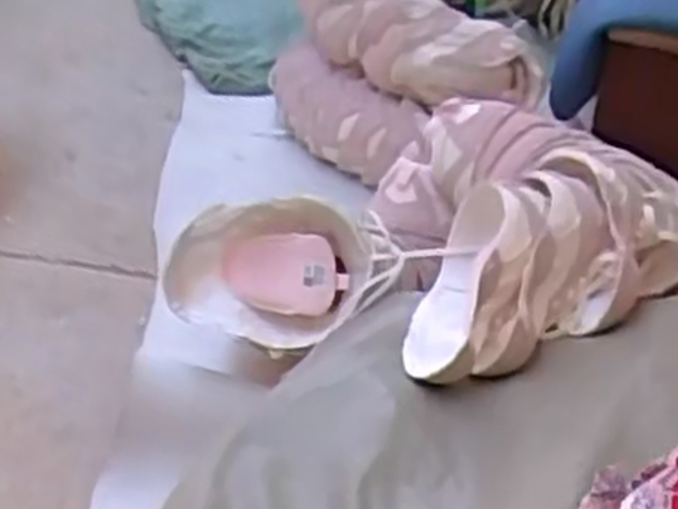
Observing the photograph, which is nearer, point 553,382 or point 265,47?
point 553,382

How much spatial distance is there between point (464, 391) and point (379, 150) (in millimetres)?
718

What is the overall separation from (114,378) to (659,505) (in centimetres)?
89.2

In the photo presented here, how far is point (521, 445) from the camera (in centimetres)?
77.4

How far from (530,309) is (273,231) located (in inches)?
11.73

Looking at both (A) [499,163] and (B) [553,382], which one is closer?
(B) [553,382]

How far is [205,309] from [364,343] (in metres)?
0.185

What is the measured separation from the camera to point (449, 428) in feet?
2.630

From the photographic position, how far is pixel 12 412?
1070 millimetres

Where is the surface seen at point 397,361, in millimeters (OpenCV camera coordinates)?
(51, 93, 882)

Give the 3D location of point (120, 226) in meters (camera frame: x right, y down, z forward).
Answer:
(-0.327, -0.042, 1.493)

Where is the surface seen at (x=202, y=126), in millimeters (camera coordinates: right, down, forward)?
(-239, -224, 1759)

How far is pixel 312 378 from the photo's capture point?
2.845ft

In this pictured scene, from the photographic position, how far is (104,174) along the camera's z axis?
157.7 cm

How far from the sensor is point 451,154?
3.733ft

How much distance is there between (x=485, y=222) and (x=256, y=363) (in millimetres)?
275

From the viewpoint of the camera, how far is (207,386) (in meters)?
1.040

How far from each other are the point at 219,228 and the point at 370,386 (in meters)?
0.265

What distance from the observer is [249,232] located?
41.01 inches

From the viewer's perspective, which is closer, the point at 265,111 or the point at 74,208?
the point at 74,208

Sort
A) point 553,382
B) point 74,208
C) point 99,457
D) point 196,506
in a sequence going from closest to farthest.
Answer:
point 196,506, point 553,382, point 99,457, point 74,208

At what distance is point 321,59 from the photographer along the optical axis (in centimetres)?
170.5

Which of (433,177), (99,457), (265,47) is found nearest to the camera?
(99,457)
